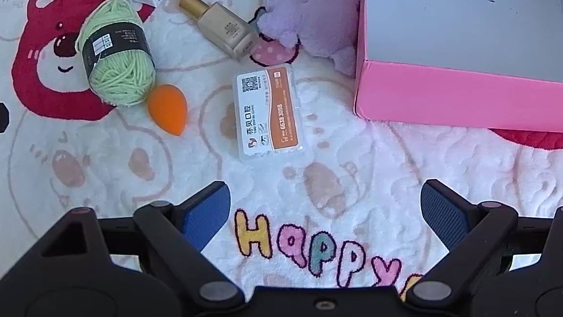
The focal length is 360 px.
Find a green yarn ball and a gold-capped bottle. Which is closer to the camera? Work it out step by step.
Green yarn ball: at (117, 55), depth ≈ 30.3 cm
Gold-capped bottle: at (222, 24), depth ≈ 36.2 cm
Comparison: 30.3 < 36.2
Closer: green yarn ball
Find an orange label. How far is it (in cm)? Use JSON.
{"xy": [276, 116], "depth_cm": 31.3}
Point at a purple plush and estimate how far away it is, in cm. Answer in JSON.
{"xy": [314, 28], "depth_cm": 35.1}
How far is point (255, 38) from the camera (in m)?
0.37
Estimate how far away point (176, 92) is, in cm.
33.1
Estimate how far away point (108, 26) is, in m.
0.32
